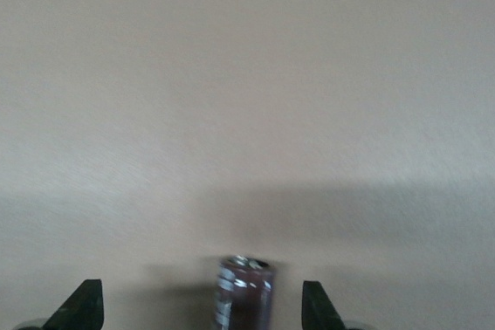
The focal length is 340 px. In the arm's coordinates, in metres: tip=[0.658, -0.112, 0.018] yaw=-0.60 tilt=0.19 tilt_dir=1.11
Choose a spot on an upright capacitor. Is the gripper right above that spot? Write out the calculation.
Upright capacitor: pixel (242, 316)
Where the gripper would land: (206, 287)
Offset right in the picture ~ 0.019 m
Offset up in the picture ~ -0.008 m
Picture right, in the arm's axes = (cos(yaw), sin(yaw)) = (cos(-0.60), sin(-0.60)) = (0.825, -0.565)
Picture up, in the arm's axes = (-sin(yaw), cos(yaw)) = (0.565, 0.825)
Move = offset right * picture right + offset up * picture up = 0.019 * (0.825, -0.565) + (-0.008) * (0.565, 0.825) = (0.011, -0.017) m
Target = tip + move = (0.658, -0.112) + (0.011, -0.017) = (0.669, -0.129) m
Distance to move = sqrt(0.011**2 + (-0.017)**2) = 0.02025 m
Lined up (within 0.02 m)? 0.02025 >= 0.02, so no
